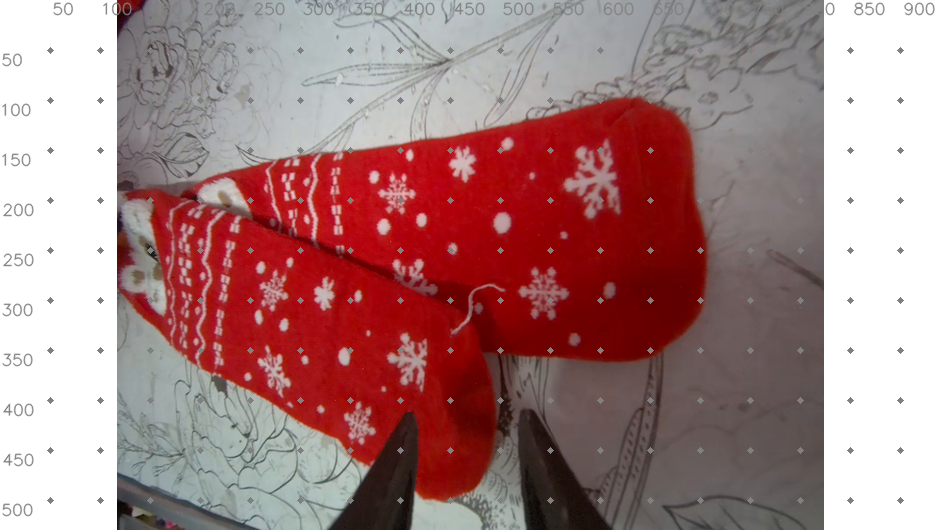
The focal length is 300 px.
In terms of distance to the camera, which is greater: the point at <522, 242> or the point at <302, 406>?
point at <302, 406>
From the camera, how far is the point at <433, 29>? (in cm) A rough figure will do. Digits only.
13
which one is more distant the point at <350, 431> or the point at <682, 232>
point at <350, 431>
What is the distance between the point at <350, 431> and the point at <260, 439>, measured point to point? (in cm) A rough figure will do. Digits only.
7
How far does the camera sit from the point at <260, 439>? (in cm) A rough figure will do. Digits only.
16
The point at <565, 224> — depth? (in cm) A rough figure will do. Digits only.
11
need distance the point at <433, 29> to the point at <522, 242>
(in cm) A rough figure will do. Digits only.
10
